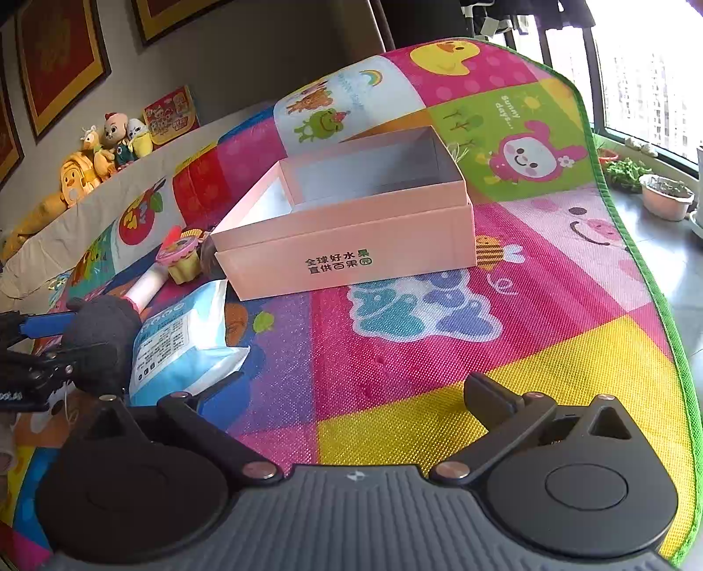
Between the spot at x=372, y=269 and the spot at x=461, y=408, the greater distance from the camera belongs to the spot at x=372, y=269.
Between the spot at x=112, y=182 and the spot at x=258, y=227, the greater distance from the camera belongs to the spot at x=112, y=182.
Between the spot at x=567, y=506 and the spot at x=568, y=152, the greater distance from the camera belongs to the spot at x=568, y=152.
Along the camera's viewing axis, the spot at x=246, y=372 is twenty-one centimetres out.
Taking depth into account, the spot at x=567, y=506 and the spot at x=372, y=269 are twenty-one centimetres apart.
The distance from the spot at x=246, y=372 to the spot at x=461, y=408 is fourteen centimetres.
